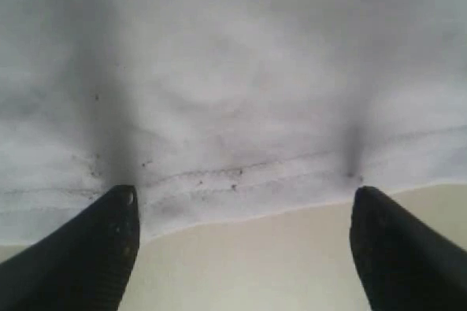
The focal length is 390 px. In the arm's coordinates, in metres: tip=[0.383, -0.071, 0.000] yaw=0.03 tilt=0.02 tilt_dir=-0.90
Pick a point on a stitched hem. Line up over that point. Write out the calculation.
Stitched hem: pixel (231, 185)
Where the gripper would land: (242, 176)
Offset right in the picture ≈ -0.004 m
Offset up in the picture ≈ -0.004 m
Picture right, in the arm's axes = (cos(yaw), sin(yaw)) = (cos(0.03), sin(0.03)) = (1.000, 0.030)
Picture up, in the arm's axes = (-sin(yaw), cos(yaw)) = (-0.030, 1.000)
Move = offset right × picture right + offset up × picture up = -0.004 × (1.000, 0.030) + (-0.004) × (-0.030, 1.000) = (-0.004, -0.004) m
New position = tip + move = (0.383, -0.071) + (-0.004, -0.004) = (0.379, -0.075) m
Distance to move = √((-0.004)² + (-0.004)²) = 0.006 m
Lined up to begin with (within 0.02 m)? 0.006 < 0.02, so yes
